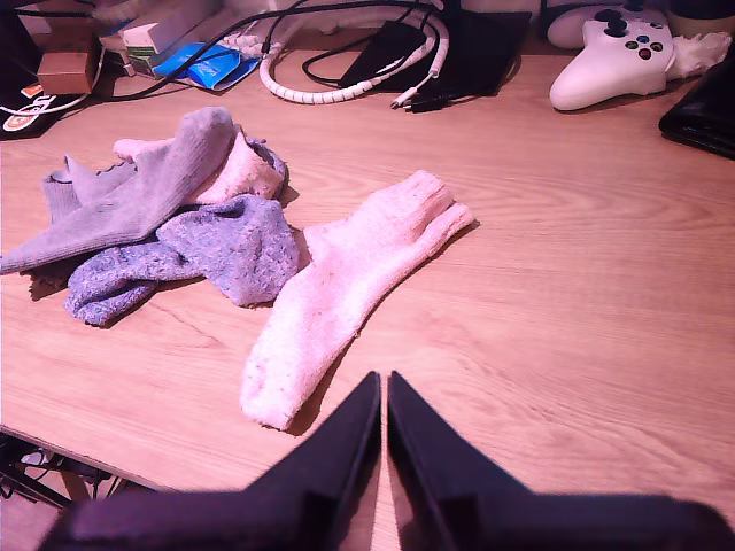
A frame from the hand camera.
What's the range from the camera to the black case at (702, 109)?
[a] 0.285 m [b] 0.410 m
[b] 0.410 m
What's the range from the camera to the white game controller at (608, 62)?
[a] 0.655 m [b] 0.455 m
[b] 0.455 m
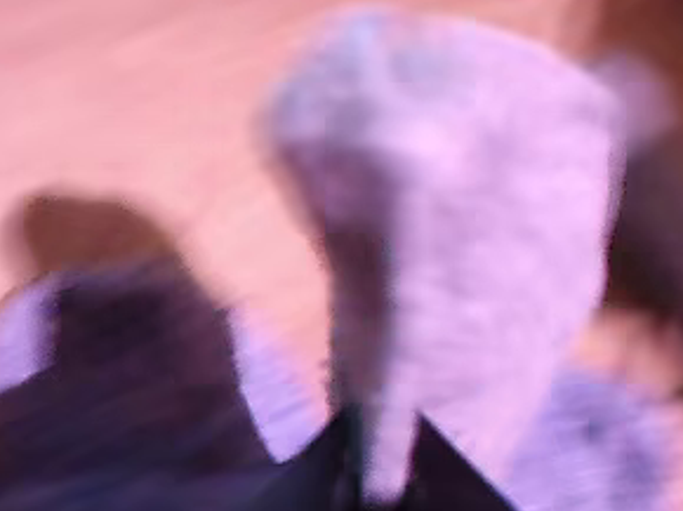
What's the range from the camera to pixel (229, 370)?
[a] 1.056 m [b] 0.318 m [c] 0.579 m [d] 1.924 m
[b] 0.318 m
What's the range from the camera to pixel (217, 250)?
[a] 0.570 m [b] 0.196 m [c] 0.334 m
[c] 0.334 m
